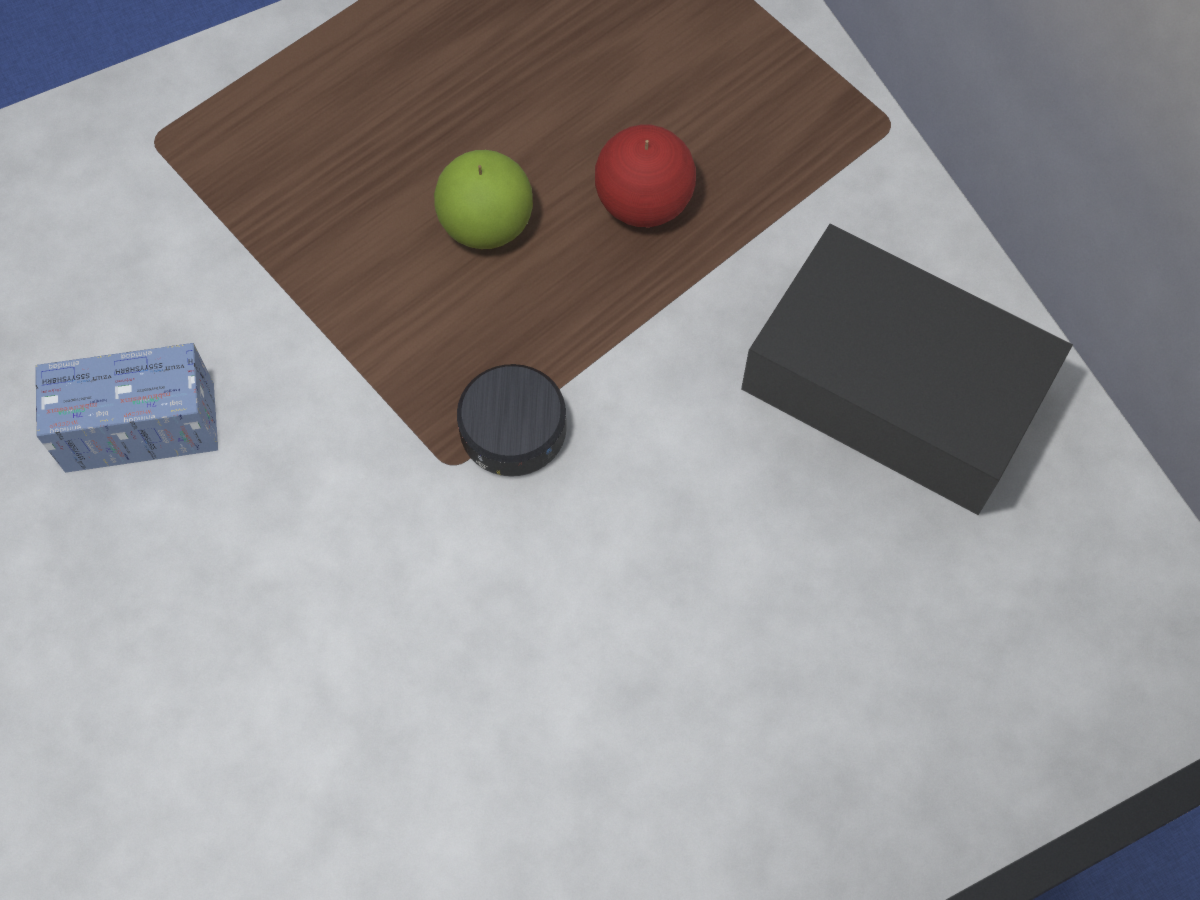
- the box at (126,407) depth from viewpoint (cm): 116
- the can at (512,420) depth value (cm): 119
- spatial distance the can at (512,420) to point (473,181) (cm): 20
- camera-to-point (303,210) distance (cm): 131
- d(the box at (126,407), point (826,322)) (cm): 54
- depth to point (473,181) (cm): 124
- spatial distance point (747,382) to point (475,389) (cm): 22
